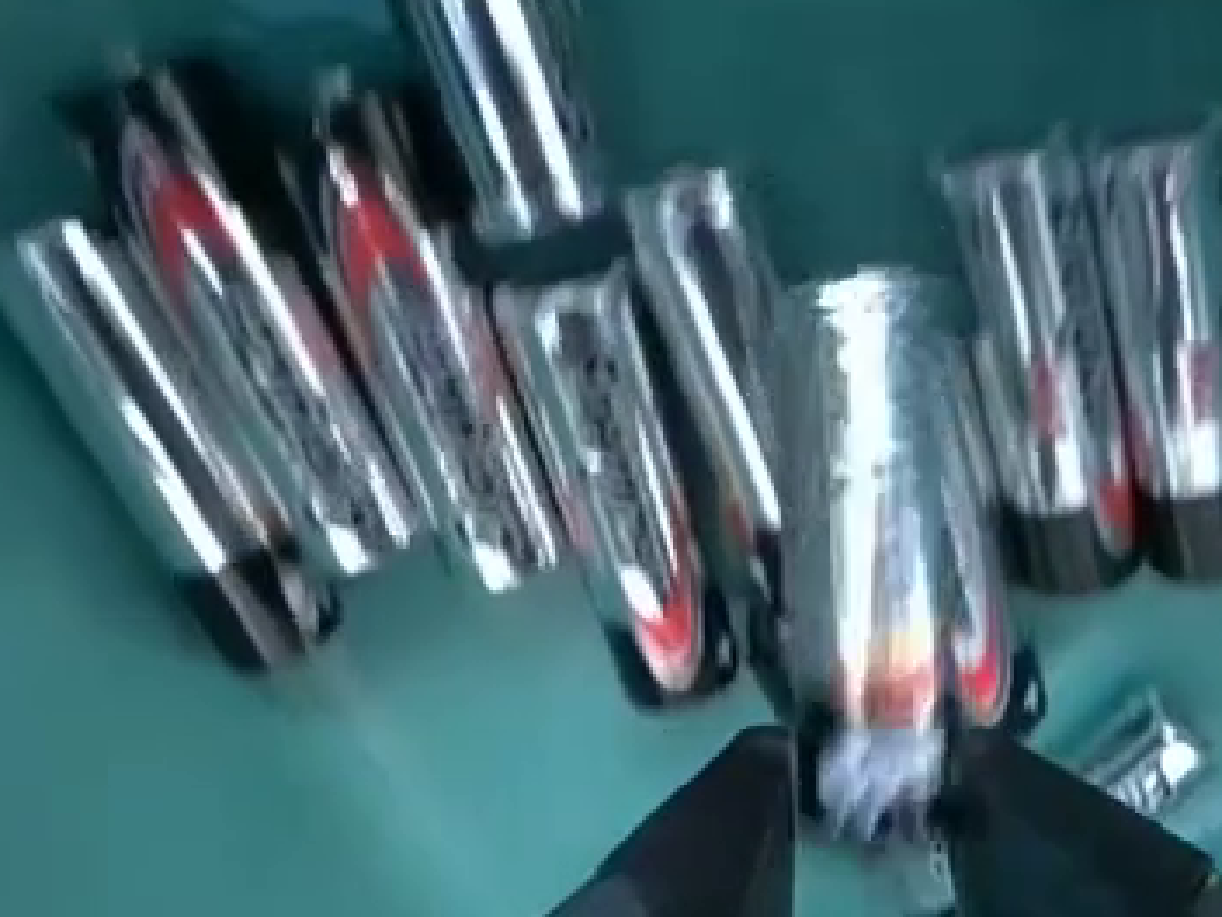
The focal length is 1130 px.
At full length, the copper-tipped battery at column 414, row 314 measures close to 1.9 inches.
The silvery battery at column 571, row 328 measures 0.5 inches across.
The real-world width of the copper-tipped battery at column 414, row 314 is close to 0.5 inches.
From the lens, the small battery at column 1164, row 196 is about 4.1 inches away.
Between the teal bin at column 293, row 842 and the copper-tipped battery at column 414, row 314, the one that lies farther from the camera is the teal bin.
